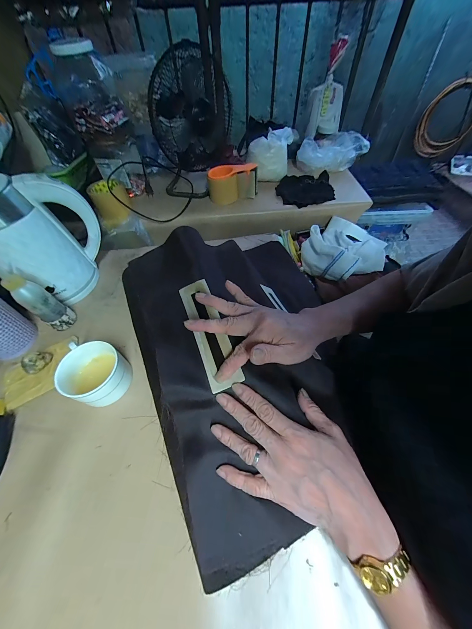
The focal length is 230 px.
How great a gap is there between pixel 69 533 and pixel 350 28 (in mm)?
1849

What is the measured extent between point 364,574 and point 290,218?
75.5cm

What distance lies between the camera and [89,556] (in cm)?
25.8

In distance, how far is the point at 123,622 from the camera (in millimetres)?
230

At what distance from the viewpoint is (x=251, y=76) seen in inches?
71.35

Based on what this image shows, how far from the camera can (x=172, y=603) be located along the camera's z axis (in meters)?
0.236

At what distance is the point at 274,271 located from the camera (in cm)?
48.4

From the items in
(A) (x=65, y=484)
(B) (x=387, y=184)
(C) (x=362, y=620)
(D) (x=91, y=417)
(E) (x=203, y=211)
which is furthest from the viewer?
(B) (x=387, y=184)

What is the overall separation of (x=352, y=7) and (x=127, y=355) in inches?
60.54

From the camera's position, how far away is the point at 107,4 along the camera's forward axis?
0.663m

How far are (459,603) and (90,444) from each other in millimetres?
399

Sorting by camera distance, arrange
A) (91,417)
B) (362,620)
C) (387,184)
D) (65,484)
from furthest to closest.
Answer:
(387,184) → (91,417) → (65,484) → (362,620)

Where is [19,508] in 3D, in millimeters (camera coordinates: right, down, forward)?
(-274, 245, 285)

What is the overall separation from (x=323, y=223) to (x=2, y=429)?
0.900 m

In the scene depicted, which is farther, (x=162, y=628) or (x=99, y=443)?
(x=99, y=443)

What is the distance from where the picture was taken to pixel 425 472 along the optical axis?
0.606ft

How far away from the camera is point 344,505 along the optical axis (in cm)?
20.2

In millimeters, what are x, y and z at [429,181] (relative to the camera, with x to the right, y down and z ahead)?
(762, -524, 889)

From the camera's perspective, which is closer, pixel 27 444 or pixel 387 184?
pixel 27 444

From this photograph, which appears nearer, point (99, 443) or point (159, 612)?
point (159, 612)

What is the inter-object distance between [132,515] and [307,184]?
2.985 ft

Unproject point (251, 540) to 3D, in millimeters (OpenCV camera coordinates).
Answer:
(15, 214, 213)

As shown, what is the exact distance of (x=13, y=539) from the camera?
0.882 feet
